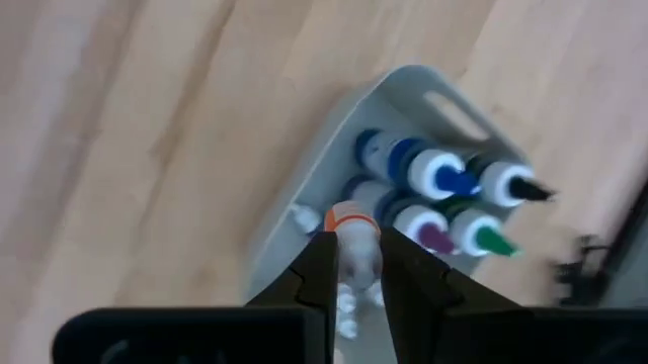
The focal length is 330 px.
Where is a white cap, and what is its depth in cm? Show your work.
Pixel: (432, 158)
Edges: (424, 195), (444, 151)
Span in pixels = √((444 − 424)² + (195 − 151)²) = 48 px
Actual span ≈ 2.7 cm
Distance = focal length × actual span / span in pixels = 330 × 2.7 / 48 = 18.6 cm
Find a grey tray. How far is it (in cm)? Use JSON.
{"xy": [388, 105], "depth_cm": 26.7}
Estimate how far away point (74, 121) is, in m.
0.206
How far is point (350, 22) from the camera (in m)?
0.245
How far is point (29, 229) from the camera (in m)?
0.213
